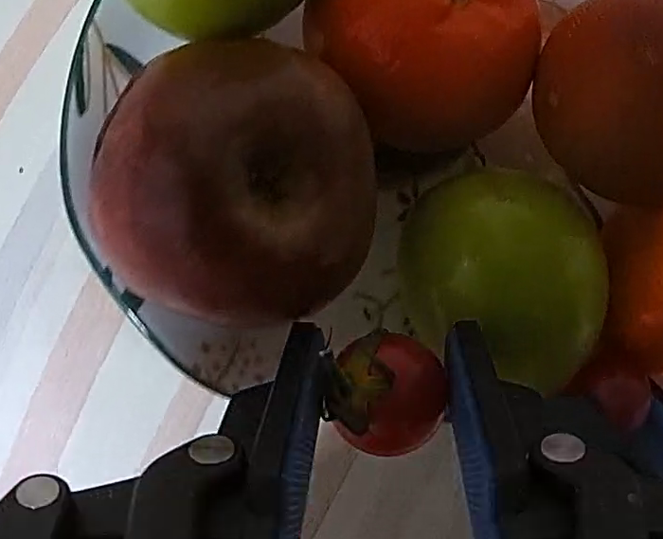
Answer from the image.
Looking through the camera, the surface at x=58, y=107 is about 0.16 meters away.
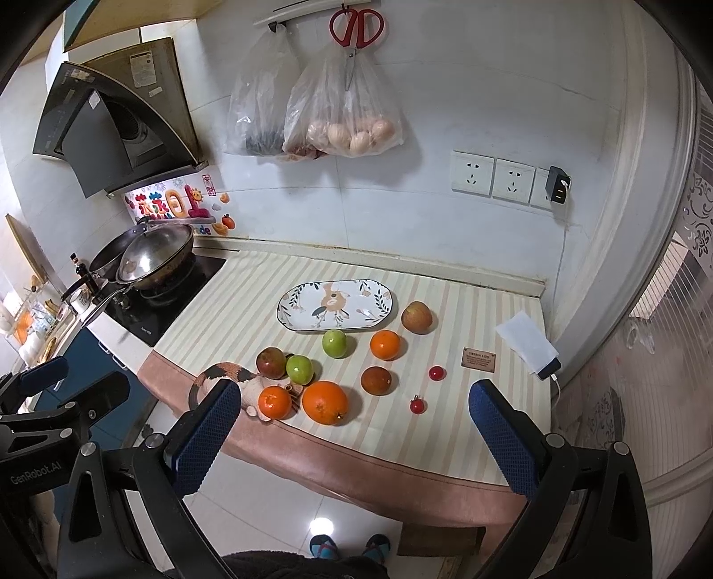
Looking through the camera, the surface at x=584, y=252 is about 0.44 meters away.
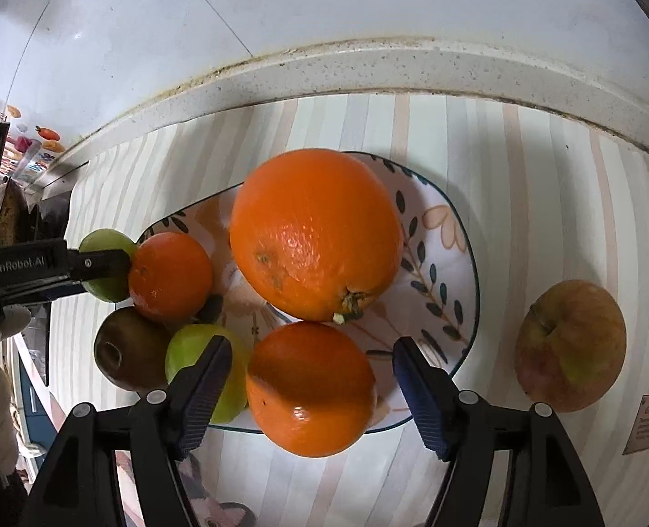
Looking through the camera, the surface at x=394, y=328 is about 0.15 meters away.
